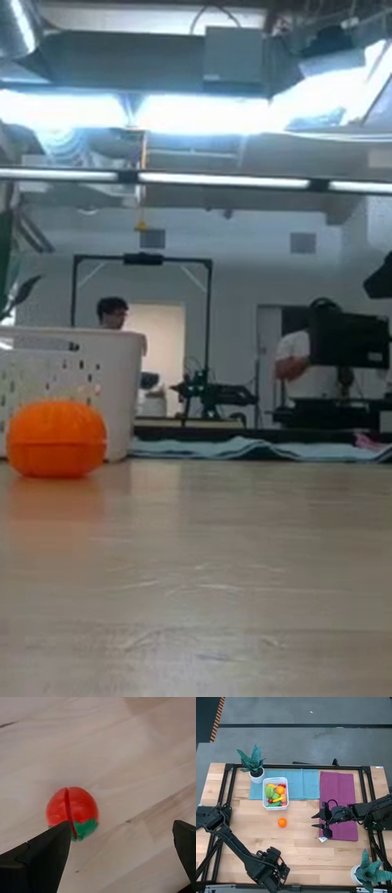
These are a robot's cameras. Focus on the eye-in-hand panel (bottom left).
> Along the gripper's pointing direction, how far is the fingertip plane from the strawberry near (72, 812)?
It's 25 mm.
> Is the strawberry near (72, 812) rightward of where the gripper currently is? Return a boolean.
false
